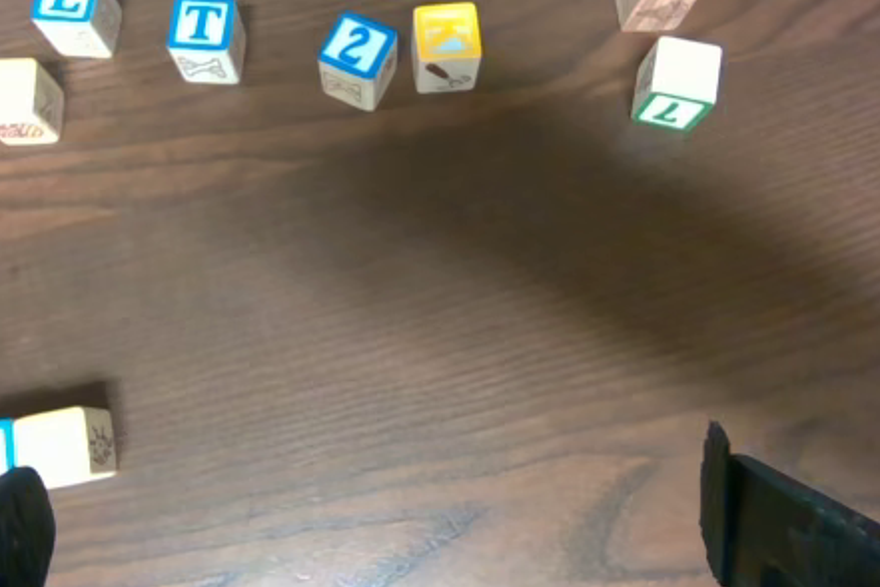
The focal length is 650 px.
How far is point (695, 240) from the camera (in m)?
0.31
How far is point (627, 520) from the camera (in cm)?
28.5
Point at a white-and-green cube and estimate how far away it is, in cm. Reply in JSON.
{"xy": [677, 84], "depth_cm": 30.0}
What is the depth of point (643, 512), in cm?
28.6
